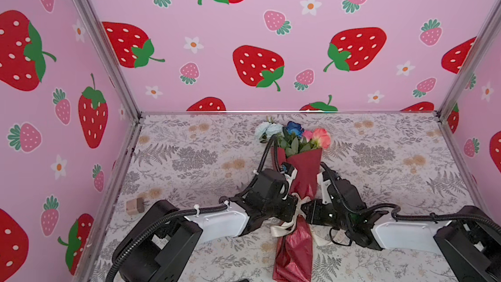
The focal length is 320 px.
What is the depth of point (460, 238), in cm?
48.7
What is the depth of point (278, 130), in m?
1.103
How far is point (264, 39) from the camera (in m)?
1.044
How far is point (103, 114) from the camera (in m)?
1.064
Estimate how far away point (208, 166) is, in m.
1.095
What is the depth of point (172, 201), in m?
1.006
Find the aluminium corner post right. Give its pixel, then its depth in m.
(446, 107), 1.242 m
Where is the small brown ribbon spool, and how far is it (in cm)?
(138, 203), 98.8 cm
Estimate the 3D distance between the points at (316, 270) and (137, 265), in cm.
52.8
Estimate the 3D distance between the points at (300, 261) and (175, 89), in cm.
75.4
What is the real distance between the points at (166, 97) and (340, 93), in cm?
66.3
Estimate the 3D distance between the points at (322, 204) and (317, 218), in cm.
3.8
